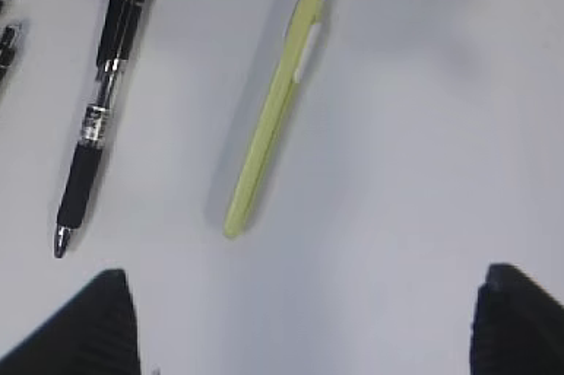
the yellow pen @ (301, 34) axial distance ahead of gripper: 20.0 centimetres
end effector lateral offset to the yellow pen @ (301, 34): 0.5 centimetres to the right
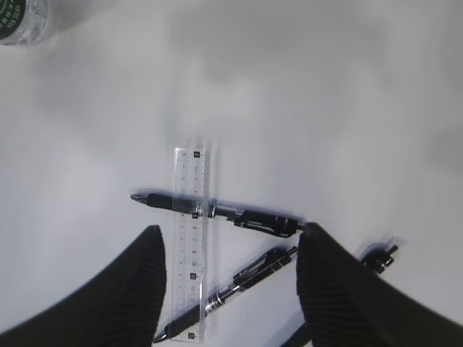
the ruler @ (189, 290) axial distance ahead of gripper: 13.1 centimetres
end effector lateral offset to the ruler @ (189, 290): 3.2 centimetres to the left
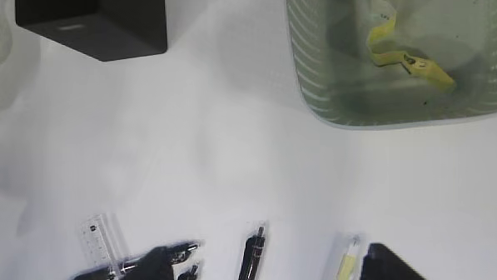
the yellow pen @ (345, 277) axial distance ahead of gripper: 16.6 centimetres
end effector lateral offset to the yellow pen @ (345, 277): 6.9 centimetres to the right
